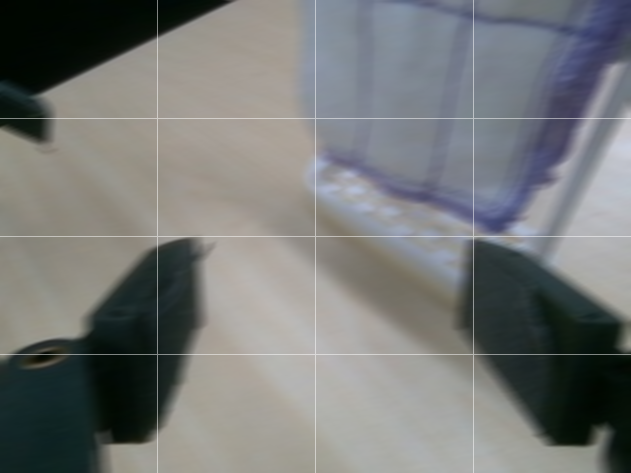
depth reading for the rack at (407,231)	28 cm.
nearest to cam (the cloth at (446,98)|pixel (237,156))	The cloth at (446,98).
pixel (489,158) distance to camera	19 cm.
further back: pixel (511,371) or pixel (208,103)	Pixel (208,103).
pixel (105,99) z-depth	45 cm.
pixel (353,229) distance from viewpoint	29 cm.
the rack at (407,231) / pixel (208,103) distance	25 cm.
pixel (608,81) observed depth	38 cm.
